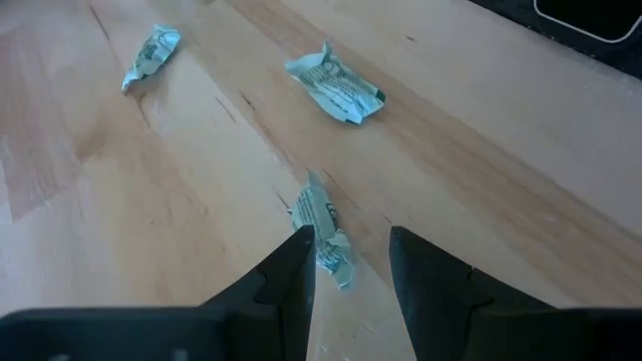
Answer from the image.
fingertips to the pale green-and-white packet at (x=346, y=95), forward component along the gripper's pointing direction only? (Unit: cm)

6.4 centimetres.

What up/down adjustment of the end effector, in its own frame, centers it on the pale green-and-white packet at (x=346, y=95)? (Unit: cm)

It's 4.2 centimetres up.

